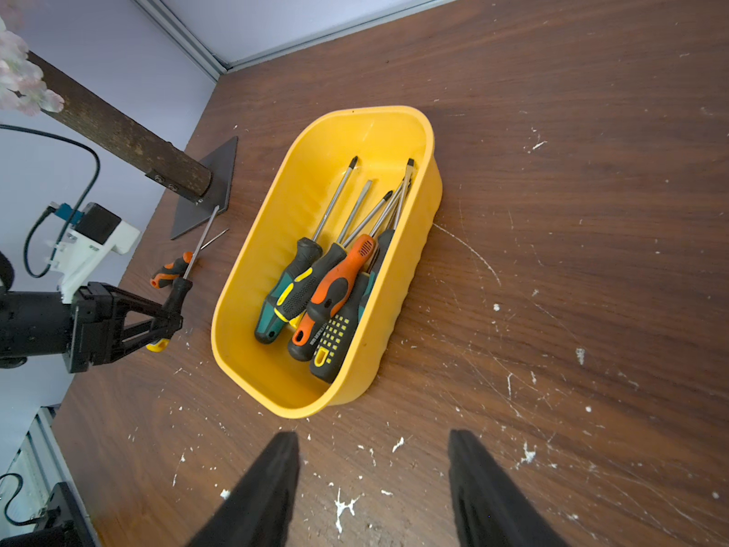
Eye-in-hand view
[INFO] the spot at <681, 31> distance from lens: 24.1 cm
[INFO] distance camera to the spot at <18, 211>: 50.2 cm
[INFO] proximity winner the spot at <227, 221> vs the spot at <274, 445>: The spot at <274, 445>
[INFO] the spot at <611, 82> camera range: 25.4 cm
[INFO] measured depth of the spot at <68, 268>: 30.0 cm
[INFO] the spot at <581, 479> z-depth: 18.0 cm
